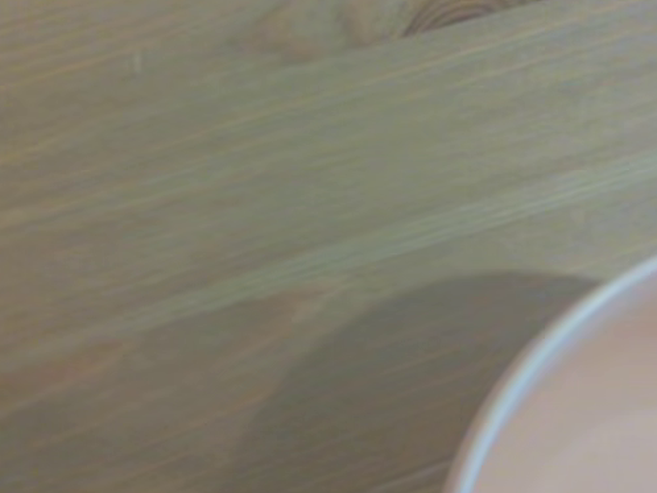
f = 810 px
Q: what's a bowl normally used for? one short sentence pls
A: It's used to hold food or other small items.
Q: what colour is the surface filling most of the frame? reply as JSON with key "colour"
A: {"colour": "brown"}
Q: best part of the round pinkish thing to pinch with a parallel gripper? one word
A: Rim
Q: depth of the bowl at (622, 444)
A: Estimated at 16 cm.
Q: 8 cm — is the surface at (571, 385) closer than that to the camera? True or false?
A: false
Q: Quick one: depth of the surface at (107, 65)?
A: Roughly 17 cm from the viewpoint.
